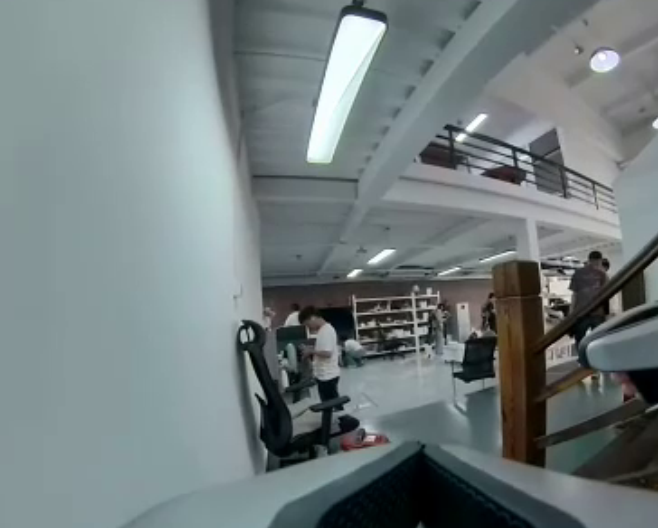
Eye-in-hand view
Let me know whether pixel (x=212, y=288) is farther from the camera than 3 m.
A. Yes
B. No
B
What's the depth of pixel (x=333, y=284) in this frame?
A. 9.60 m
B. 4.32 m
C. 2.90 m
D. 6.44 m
D
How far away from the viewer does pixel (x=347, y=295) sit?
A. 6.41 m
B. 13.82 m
A
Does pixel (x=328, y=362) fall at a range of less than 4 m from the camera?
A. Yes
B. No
A
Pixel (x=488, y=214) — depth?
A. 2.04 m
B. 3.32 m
B
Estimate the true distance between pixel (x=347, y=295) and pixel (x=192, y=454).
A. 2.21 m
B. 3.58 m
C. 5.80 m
C
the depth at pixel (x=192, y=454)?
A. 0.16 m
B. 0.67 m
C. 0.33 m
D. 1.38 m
B
